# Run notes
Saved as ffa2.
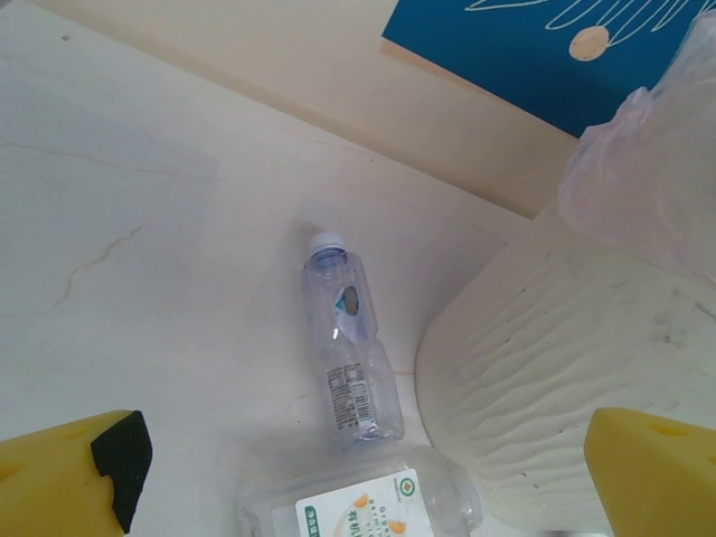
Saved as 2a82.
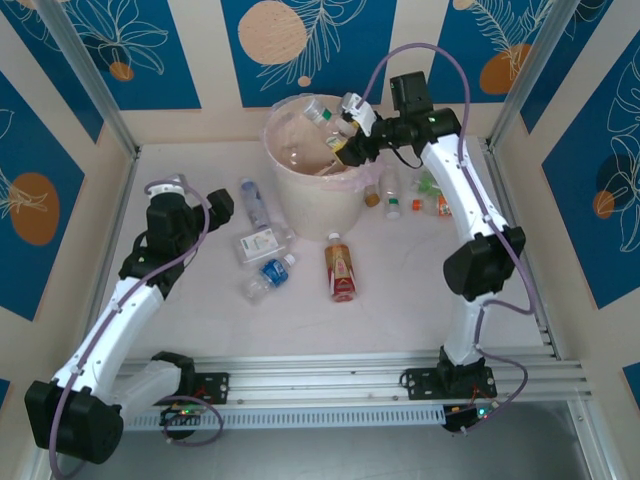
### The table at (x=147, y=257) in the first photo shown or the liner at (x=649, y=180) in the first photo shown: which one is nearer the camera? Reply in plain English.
Looks like the liner.

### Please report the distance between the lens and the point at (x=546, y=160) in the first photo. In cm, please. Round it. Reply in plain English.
About 55 cm.

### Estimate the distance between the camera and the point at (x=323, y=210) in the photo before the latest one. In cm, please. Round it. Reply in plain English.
About 46 cm.

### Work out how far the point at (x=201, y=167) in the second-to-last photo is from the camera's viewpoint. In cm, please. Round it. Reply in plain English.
42 cm.

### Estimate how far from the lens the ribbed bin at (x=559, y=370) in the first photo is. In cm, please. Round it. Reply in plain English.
The camera is 26 cm from the ribbed bin at (x=559, y=370) in the first photo.

